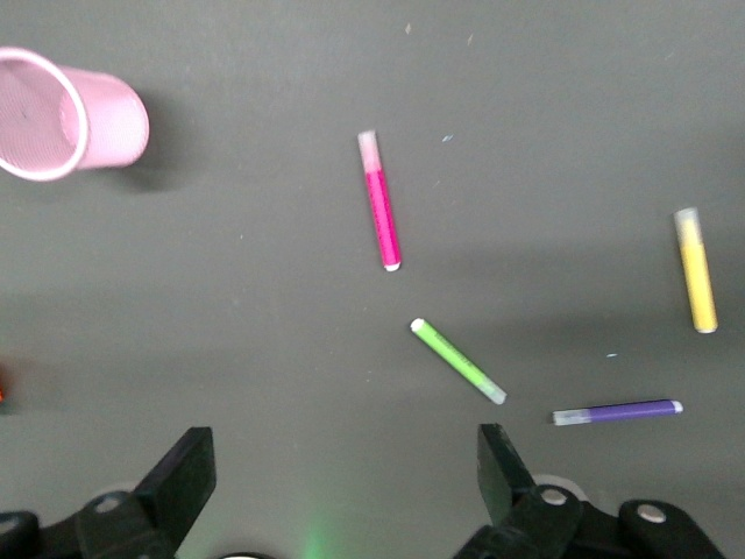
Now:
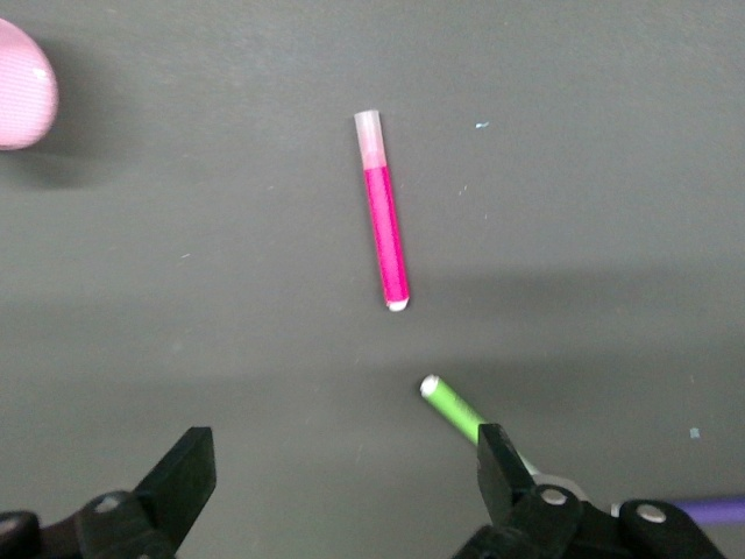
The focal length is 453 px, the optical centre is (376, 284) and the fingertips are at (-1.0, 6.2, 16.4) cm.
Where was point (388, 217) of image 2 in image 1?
[383, 206]
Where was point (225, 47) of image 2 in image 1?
[266, 89]
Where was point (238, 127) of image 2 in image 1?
[276, 144]
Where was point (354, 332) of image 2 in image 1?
[361, 287]
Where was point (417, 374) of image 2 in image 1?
[408, 316]
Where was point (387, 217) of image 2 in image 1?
[382, 206]
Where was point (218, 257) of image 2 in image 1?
[263, 237]
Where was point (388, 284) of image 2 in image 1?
[385, 253]
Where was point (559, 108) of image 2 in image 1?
[505, 122]
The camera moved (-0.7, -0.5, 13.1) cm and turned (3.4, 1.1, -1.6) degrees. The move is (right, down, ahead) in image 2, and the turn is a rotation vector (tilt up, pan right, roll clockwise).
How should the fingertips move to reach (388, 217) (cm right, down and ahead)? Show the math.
Match in image 1: (383, 206)
Lens distortion: small, but the parallax is too slight for a reliable depth
Depth ≈ 30.1 cm
Right of the camera = (x - centre x) · depth / focal length = (388 - 376) · 30.1 / 453 = 0.8 cm
Down from the camera = (y - centre y) · depth / focal length = (217 - 284) · 30.1 / 453 = -4.5 cm
Offset = (right, down, depth) - fingertips = (0.8, -4.5, 30.1) - (-1.0, 6.2, 16.4) = (1.8, -10.7, 13.7) cm
Between the fingers? no
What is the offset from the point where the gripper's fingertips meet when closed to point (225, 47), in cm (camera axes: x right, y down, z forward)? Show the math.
Match in image 1: (266, 89)
Lens distortion: small
With the camera's turn undone = (266, 89) rotated by (-3.4, -1.1, 1.6) degrees = (264, 116)
Disparity in y = 116 - 47 = 69 px
Pixels from centre = 116 - 284 = -168 px
Depth = (focal length · move down - pixels from centre · move ahead) / disparity = (453 · (-0.5) - (-168) · 13.1) / 69 = (-226.5 - (-2200.8)) / 69 = 1974.3 / 69 = 28.6 cm
Right of the camera ≈ -9.6 cm
Down from the camera ≈ -15.2 cm
Offset = (right, down, depth) - fingertips = (-9.6, -15.2, 28.6) - (-1.0, 6.2, 16.4) = (-8.6, -21.4, 12.2) cm
Between the fingers? no
